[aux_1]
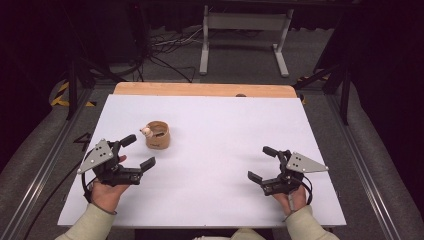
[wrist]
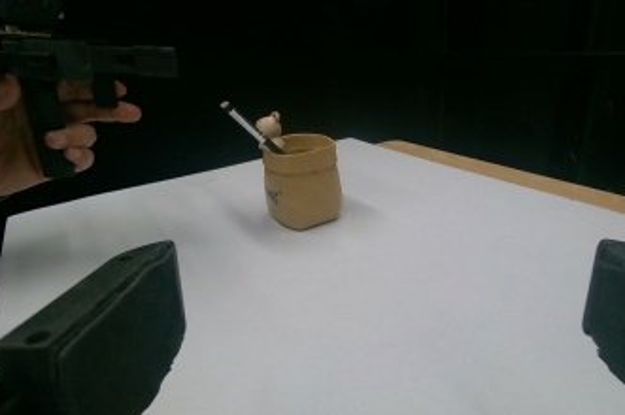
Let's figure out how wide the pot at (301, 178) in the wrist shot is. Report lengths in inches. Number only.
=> 2.8
